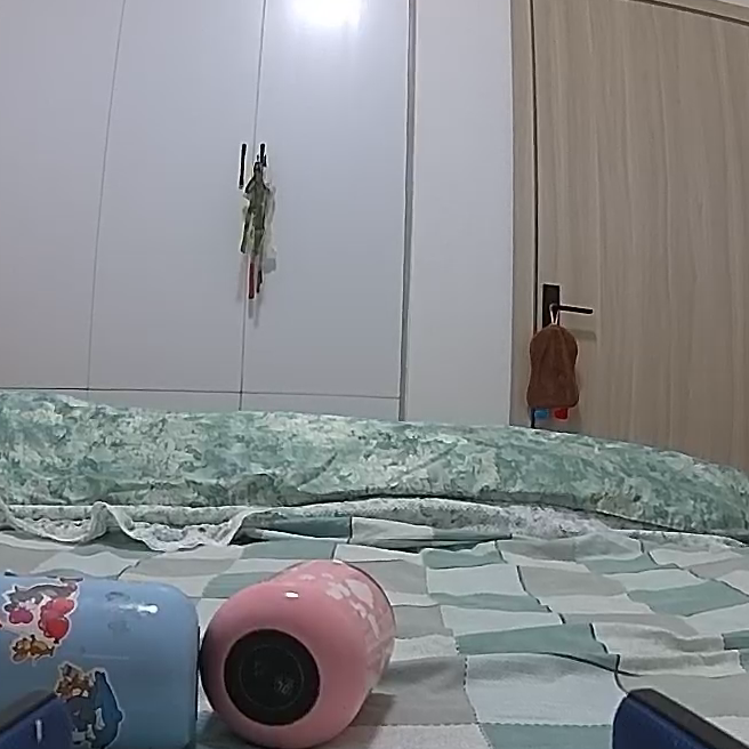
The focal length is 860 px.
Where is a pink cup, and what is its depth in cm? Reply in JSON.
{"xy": [294, 650], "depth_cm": 38.4}
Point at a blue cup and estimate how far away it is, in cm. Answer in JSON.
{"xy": [97, 644], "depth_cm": 34.7}
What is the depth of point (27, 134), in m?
2.256
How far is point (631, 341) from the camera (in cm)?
236.6
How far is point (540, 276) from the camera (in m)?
2.344
